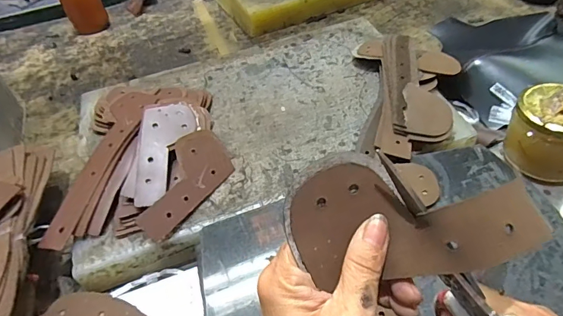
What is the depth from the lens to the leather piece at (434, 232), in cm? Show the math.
Edges: (284, 230), (529, 195)
Physical size across the view: about 12.3 cm
Apparent size = sqrt((529 - 284)^2 + (230 - 195)^2) = 247 px
Focal length: about 410 px
Distance = focal length * physical size / apparent size = 410 * 12.3 / 247 = 20.4 cm
